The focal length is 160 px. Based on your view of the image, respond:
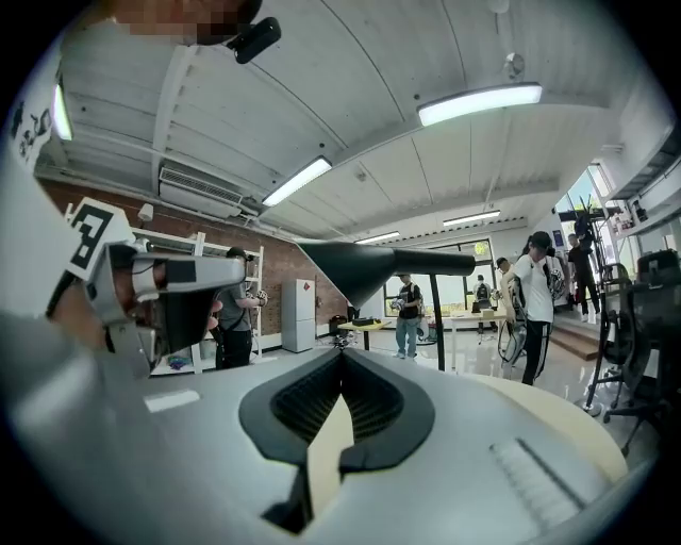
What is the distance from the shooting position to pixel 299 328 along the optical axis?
9.596 ft

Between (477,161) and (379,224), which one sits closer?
(477,161)

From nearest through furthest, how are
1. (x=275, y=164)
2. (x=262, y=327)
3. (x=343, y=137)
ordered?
(x=343, y=137)
(x=275, y=164)
(x=262, y=327)

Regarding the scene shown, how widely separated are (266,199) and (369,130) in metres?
1.54

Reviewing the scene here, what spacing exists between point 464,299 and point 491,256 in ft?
4.53

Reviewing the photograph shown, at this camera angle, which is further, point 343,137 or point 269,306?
point 269,306

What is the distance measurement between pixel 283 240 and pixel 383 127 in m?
2.93

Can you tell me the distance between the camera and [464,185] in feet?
6.87

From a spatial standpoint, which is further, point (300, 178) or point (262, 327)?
point (262, 327)

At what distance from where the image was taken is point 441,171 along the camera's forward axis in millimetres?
1894

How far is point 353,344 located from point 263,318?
197.3 centimetres

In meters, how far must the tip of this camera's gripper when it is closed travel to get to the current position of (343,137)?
2.04

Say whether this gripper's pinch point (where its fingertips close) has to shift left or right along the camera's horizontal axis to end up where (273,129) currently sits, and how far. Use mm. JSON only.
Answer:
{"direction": "left", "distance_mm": 707}

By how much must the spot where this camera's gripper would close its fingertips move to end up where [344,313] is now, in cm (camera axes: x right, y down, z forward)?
(5.9, 127.9, 479.5)

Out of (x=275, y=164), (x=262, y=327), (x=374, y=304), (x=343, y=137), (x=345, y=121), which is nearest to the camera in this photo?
(x=345, y=121)

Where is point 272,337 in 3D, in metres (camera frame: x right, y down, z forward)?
(-1.407, 1.363, 2.972)

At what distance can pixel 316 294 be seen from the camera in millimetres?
4145

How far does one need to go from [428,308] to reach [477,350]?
2.11m

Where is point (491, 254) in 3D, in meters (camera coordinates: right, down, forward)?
(3.927, -0.416, 3.360)

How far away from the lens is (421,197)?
8.432 ft

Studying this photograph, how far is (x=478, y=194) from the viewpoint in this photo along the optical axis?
7.264 feet

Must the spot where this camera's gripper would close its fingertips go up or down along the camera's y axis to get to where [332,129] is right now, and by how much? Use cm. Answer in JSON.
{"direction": "up", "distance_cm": 152.9}

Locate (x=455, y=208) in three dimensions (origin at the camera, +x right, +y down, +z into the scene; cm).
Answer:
(205.4, -113.4, 246.0)

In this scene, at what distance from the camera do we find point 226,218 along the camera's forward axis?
2.43 meters

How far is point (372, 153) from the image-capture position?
145.4 centimetres

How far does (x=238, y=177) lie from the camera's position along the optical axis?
1900 millimetres

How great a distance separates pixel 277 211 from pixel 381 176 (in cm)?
202.9
